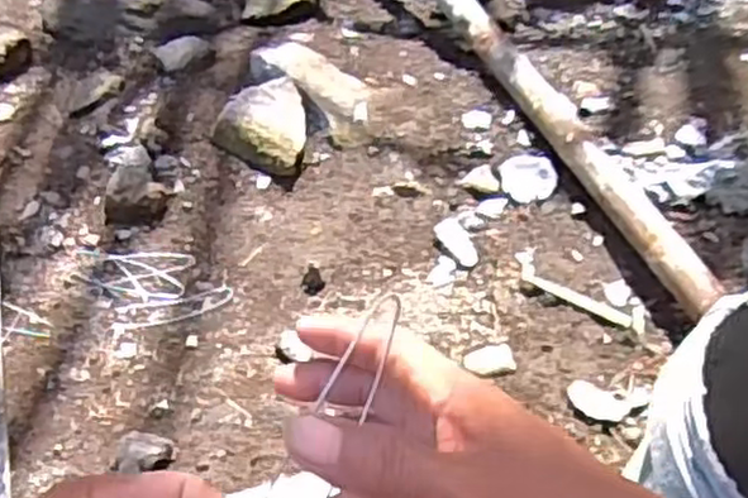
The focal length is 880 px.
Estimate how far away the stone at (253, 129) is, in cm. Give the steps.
Endpoints: (272, 79), (272, 176)
Real size ≈ 13.5 cm
Apparent size = 176 - 79 = 97 px
Distance = focal length · real size / apparent size = 880 · 13.5 / 97 = 122.5 cm
